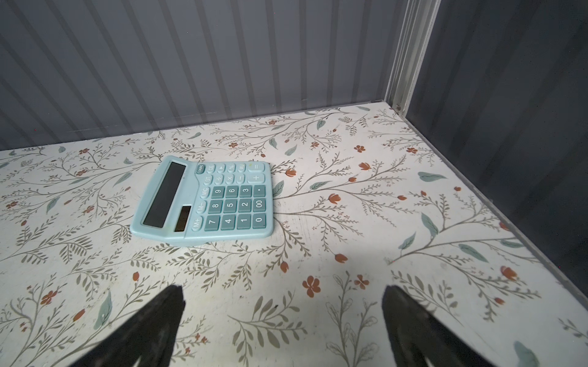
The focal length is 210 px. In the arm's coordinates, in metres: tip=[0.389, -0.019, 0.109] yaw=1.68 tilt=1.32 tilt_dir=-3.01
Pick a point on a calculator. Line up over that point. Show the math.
Calculator: at (205, 202)
Spot straight below the gripper: (290, 351)
Offset right in the image ≈ -0.095 m
Offset up in the image ≈ 0.132 m
Image right, in the arm's axes = (cos(yaw), sin(yaw)) = (cos(1.68), sin(1.68)) = (-0.109, 0.994)
Image up, in the arm's axes = (-sin(yaw), cos(yaw)) = (-0.994, -0.109)
Move = offset right × image right + offset up × image up = -0.095 × (-0.109, 0.994) + 0.132 × (-0.994, -0.109) = (-0.121, -0.109) m
Goal = tip + move = (0.389, -0.019) + (-0.121, -0.109) = (0.268, -0.128) m
Length of the move = √((-0.121)² + (-0.109)²) = 0.163 m
Lined up before moving (within 0.02 m)? 0.163 ≥ 0.02, so no
